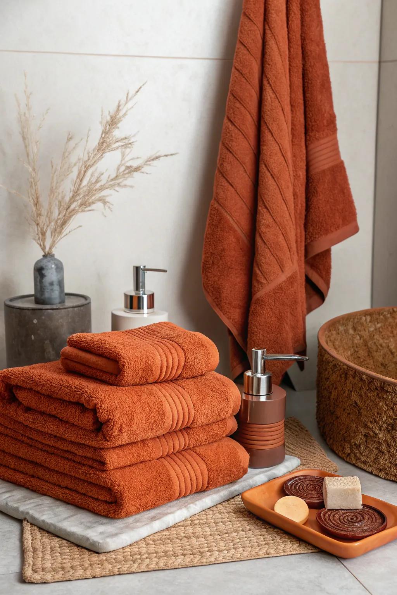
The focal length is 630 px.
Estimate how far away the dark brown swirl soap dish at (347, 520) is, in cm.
69.6
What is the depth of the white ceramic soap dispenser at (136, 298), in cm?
96.8
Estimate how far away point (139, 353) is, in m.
0.741
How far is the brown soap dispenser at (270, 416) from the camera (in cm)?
85.1
